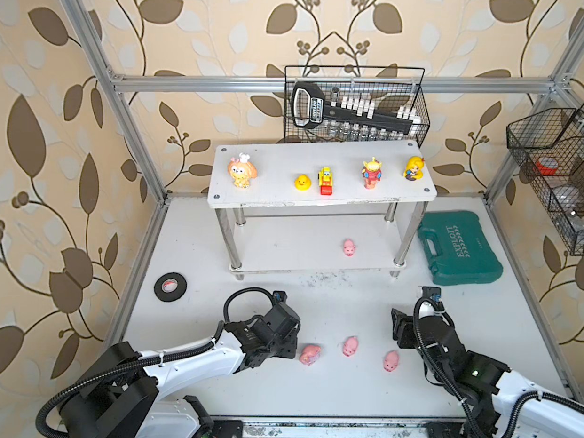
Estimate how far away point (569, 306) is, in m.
0.889
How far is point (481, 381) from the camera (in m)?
0.580
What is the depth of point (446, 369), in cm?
61.1
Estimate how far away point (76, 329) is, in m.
0.824
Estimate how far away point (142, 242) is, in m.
1.155
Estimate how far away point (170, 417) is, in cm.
57.0
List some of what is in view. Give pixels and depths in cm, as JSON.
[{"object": "alien figure toy", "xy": [372, 172], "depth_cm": 71.7}, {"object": "yellow red toy car", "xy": [325, 175], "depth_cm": 75.0}, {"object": "yellow bear toy", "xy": [414, 171], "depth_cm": 76.1}, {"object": "yellow rubber duck", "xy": [303, 182], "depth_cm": 73.9}, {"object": "pink pig toy", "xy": [349, 248], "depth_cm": 97.6}, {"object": "orange cat toy", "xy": [241, 171], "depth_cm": 72.2}]
